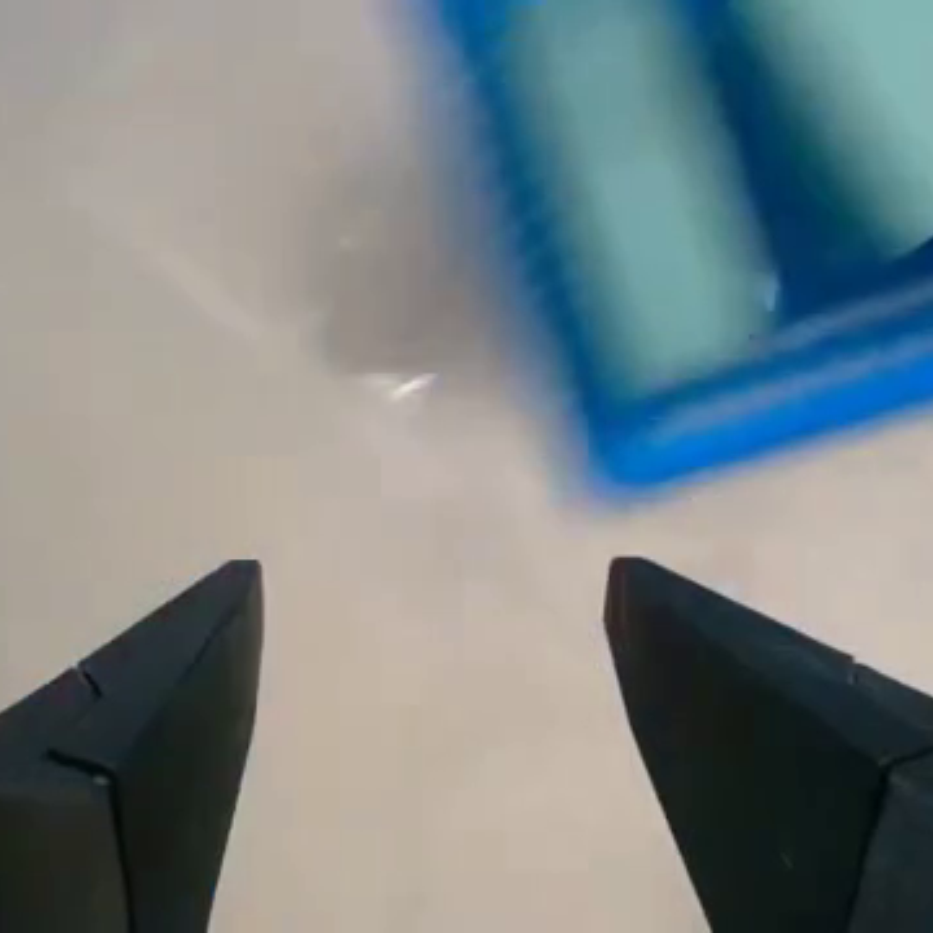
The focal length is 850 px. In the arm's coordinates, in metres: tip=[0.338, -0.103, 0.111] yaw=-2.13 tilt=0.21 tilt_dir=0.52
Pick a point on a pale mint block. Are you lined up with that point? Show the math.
Pale mint block: at (644, 193)
Spot straight below the gripper: (501, 415)
Error right in the picture: about 0.028 m
Error up in the picture: about 0.054 m
Picture right, in the arm's axes = (cos(yaw), sin(yaw)) = (cos(-2.13), sin(-2.13)) = (-0.531, -0.848)
Picture up, in the arm's axes = (-sin(yaw), cos(yaw)) = (0.848, -0.531)
Move = error right * picture right + error up * picture up = 0.028 * (-0.531, -0.848) + 0.054 * (0.848, -0.531) = (0.031, -0.052) m
New position = tip + move = (0.338, -0.103) + (0.031, -0.052) = (0.369, -0.155) m
Distance to move = sqrt(0.031^2 + (-0.052)^2) = 0.061 m
Lined up (within 0.02 m)? 0.061 >= 0.02, so no
